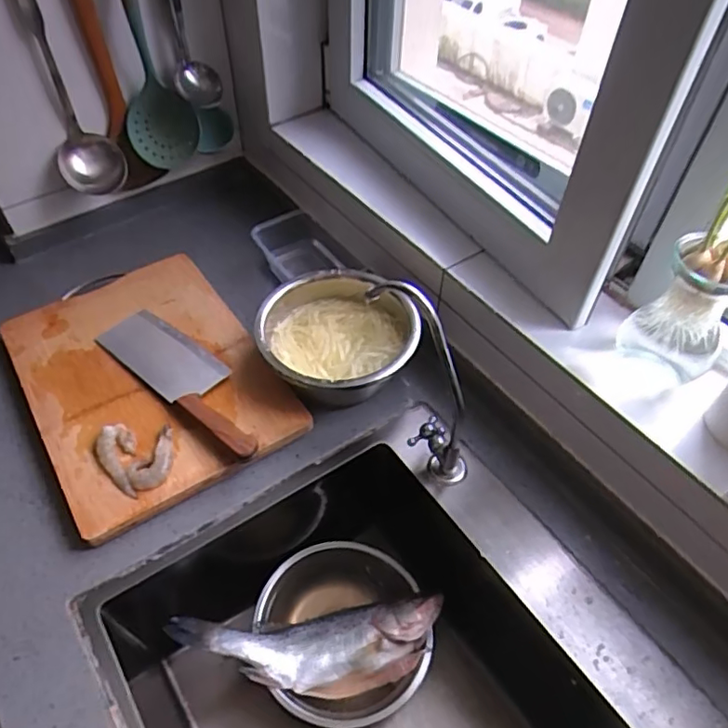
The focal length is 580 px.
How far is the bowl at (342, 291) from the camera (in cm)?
72.7
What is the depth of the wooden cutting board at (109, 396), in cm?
73.7
